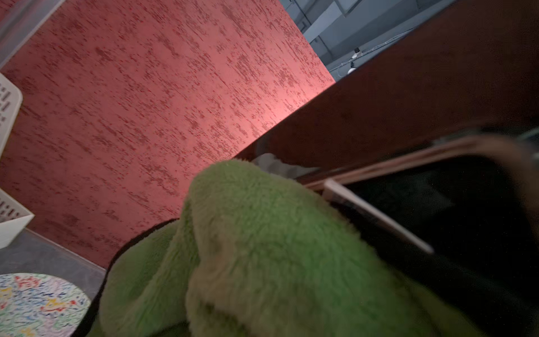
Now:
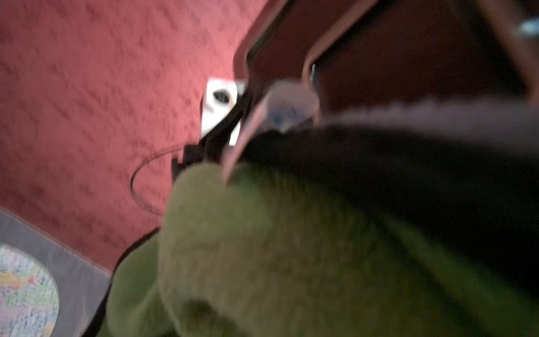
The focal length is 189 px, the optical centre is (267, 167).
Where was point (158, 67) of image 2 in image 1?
[165, 95]
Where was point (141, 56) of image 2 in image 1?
[149, 87]
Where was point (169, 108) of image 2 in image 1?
[177, 132]
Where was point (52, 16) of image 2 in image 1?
[69, 63]
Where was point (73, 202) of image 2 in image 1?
[102, 226]
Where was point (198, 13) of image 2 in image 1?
[196, 38]
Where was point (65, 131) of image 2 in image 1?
[89, 164]
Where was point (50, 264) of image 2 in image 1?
[86, 286]
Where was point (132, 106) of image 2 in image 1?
[144, 134]
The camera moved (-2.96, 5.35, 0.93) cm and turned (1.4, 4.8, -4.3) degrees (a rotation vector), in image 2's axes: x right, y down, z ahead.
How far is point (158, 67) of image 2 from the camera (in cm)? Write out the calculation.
Match in image 1: (165, 95)
Lens distortion: small, but non-square pixels can throw off triangulation
Depth ≈ 53.5 cm
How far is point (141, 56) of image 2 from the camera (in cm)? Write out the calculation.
Match in image 1: (149, 87)
Lens distortion: small, but non-square pixels can throw off triangulation
Depth ≈ 51.7 cm
